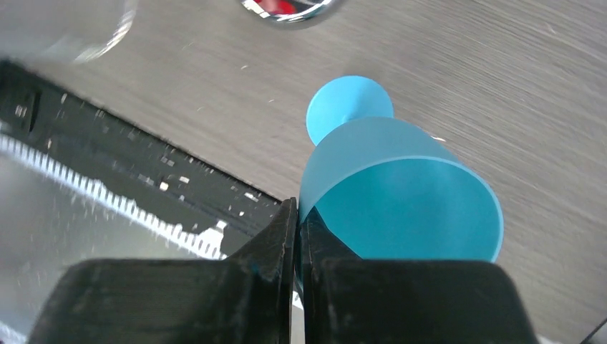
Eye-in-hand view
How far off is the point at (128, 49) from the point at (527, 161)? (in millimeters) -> 482 millimeters.
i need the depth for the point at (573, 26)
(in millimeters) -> 293 millimeters.
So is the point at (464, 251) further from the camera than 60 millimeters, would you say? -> Yes.
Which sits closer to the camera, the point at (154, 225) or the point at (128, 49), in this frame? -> The point at (128, 49).
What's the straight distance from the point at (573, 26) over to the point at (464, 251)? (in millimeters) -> 299 millimeters.
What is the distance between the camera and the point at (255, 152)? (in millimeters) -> 385 millimeters.
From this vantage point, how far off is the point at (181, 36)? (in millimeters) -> 363 millimeters.
